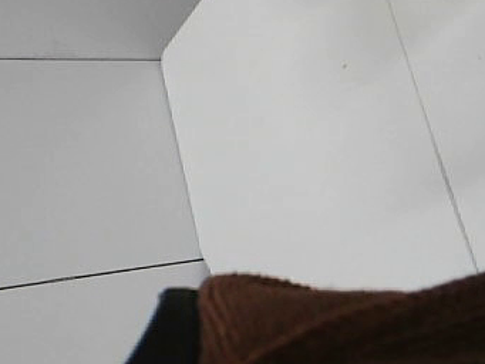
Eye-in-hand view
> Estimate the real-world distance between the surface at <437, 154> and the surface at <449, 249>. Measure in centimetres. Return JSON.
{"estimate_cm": 9.7}
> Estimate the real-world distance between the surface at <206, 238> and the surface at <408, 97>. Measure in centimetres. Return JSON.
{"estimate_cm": 51.6}
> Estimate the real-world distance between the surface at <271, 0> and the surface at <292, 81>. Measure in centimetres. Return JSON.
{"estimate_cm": 12.1}
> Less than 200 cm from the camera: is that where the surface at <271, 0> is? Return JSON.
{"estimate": true}
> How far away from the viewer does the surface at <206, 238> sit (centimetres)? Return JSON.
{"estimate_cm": 117.4}
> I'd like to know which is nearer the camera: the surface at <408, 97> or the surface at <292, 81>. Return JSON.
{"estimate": "surface at <408, 97>"}
